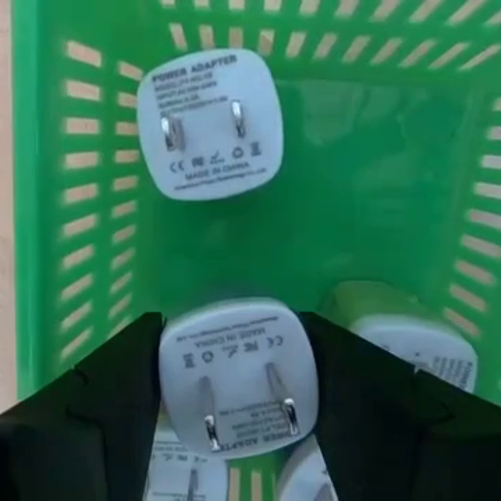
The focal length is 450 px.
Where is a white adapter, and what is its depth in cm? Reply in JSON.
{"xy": [208, 113], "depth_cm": 9.1}
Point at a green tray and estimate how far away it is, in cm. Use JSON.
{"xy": [447, 194], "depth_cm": 12.4}
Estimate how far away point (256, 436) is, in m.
0.085
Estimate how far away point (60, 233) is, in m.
0.092
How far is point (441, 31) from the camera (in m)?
0.095
